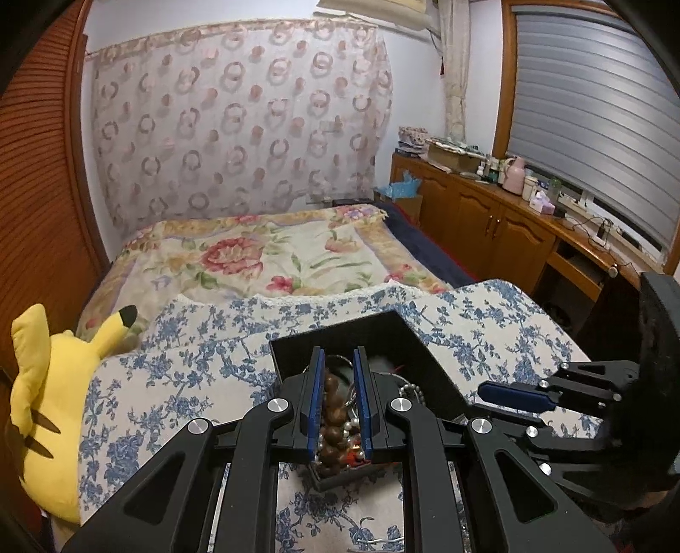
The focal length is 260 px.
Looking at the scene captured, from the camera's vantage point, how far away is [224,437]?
0.228ft

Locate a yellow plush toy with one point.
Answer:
(46, 403)

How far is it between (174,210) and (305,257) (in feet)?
4.48

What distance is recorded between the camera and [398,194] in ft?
5.81

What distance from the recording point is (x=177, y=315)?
572 millimetres

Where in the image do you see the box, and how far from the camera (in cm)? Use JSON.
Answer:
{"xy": [382, 336], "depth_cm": 26.7}

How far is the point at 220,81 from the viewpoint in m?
1.22

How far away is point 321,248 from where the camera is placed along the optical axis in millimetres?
1051

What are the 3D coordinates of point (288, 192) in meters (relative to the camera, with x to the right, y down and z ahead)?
(-0.397, -0.758, 1.922)

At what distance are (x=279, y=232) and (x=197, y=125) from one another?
114.1 cm

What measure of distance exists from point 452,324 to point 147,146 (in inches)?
80.85

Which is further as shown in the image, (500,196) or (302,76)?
(302,76)

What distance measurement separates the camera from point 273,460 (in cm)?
6.7

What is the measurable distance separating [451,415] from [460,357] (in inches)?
4.27

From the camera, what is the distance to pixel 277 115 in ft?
5.02

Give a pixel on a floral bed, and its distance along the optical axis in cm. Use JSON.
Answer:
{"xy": [255, 255], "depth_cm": 97.4}

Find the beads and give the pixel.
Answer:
[331, 408]

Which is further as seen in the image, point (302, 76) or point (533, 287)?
point (302, 76)

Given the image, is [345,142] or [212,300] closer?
[212,300]

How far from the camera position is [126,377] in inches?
8.57

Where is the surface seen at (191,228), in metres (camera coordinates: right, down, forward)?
(-0.715, -0.293, 1.090)
